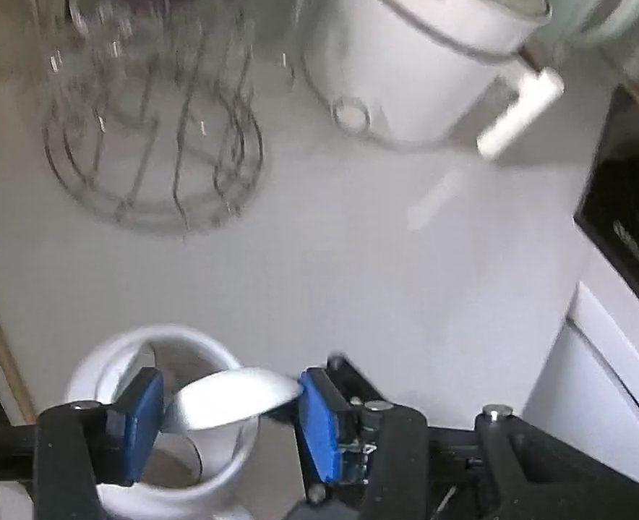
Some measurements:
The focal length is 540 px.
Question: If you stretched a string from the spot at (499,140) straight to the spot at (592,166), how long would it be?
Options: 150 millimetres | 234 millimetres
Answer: 234 millimetres

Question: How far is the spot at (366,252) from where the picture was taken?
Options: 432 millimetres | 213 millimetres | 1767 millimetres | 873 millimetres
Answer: 432 millimetres

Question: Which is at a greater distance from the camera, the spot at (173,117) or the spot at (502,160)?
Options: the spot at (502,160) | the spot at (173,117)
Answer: the spot at (502,160)

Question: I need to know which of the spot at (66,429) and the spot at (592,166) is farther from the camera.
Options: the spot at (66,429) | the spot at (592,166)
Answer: the spot at (592,166)

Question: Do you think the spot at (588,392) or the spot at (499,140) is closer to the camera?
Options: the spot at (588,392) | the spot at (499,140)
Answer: the spot at (499,140)

